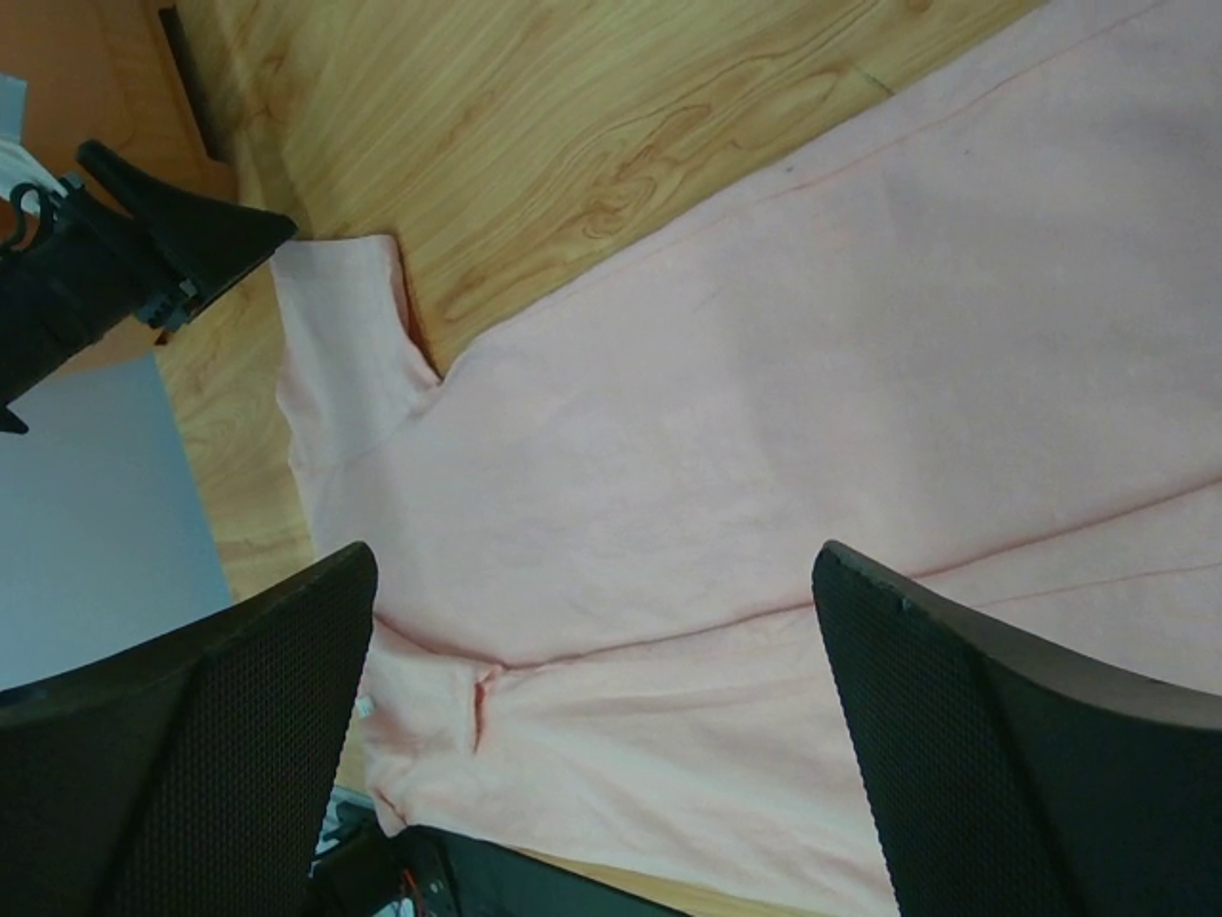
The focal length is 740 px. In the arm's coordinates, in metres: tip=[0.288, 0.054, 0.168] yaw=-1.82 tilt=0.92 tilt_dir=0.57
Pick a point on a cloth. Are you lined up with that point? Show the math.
Cloth: pixel (927, 344)
Where the gripper would land if it went straight down: (906, 422)
Error right in the image: about 0.004 m
Error up in the image: about 0.027 m
Image right, in the arm's axes = (cos(yaw), sin(yaw)) = (cos(-1.82), sin(-1.82)) = (-0.247, -0.969)
Image up, in the arm's axes = (-sin(yaw), cos(yaw)) = (0.969, -0.247)
Move = error right * image right + error up * image up = 0.004 * (-0.247, -0.969) + 0.027 * (0.969, -0.247) = (0.025, -0.011) m
Goal = tip + move = (0.288, 0.054) + (0.025, -0.011) = (0.313, 0.043) m
Distance to move = sqrt(0.025^2 + (-0.011)^2) = 0.027 m
Lined up (within 0.02 m)? 0.027 >= 0.02, so no
